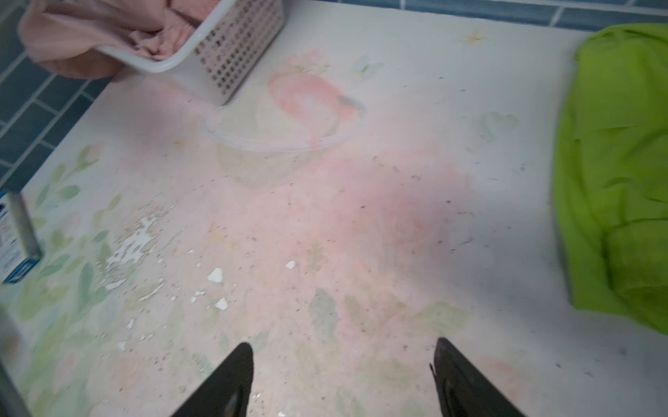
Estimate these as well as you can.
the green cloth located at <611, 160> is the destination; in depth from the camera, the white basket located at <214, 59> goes closer
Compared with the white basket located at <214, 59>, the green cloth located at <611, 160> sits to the right in the photo.
